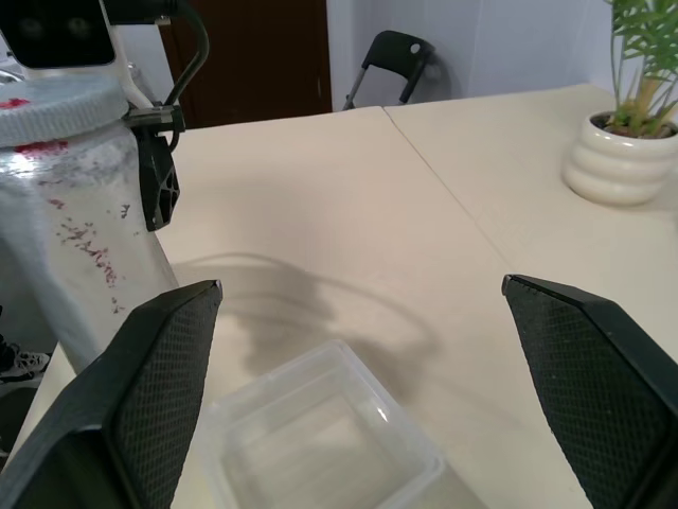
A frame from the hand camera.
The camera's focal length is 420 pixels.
1. At which pixel can you see the box, and how far away, in centimetres?
column 318, row 436, 26 centimeters
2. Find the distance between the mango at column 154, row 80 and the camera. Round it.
There isn't a mango in this view.
3. Along the viewing direction, how far away is the spot at column 174, row 471? Round it.
7 centimeters or so.
